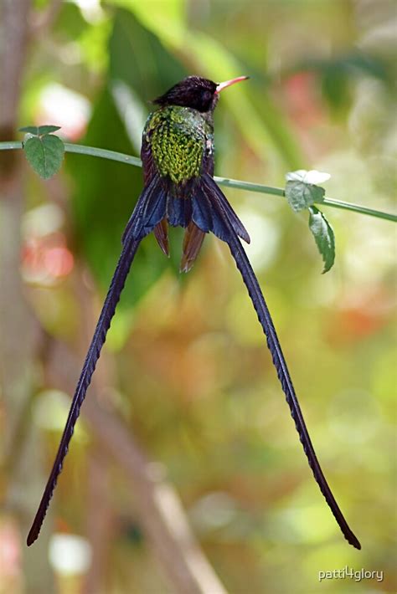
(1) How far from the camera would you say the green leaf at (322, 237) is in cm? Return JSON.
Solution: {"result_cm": 47.2}
